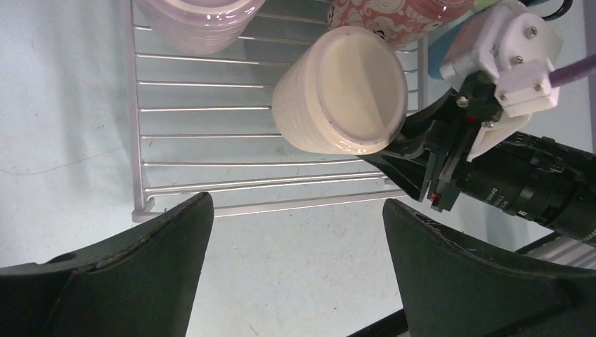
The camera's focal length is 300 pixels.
(1) The dish rack @ (209, 147) doesn't move. Which direction in the frame, up or down, does the patterned pink cup @ (402, 20) have to travel to reach it?
Solution: Down.
(2) Along the horizontal axis, is the patterned pink cup @ (402, 20) right of the end effector? Answer yes or no.
Solution: Yes.
(3) hey, in this photo is the patterned pink cup @ (402, 20) on the left or right side of the dish rack @ (209, 147)?
Solution: Right.
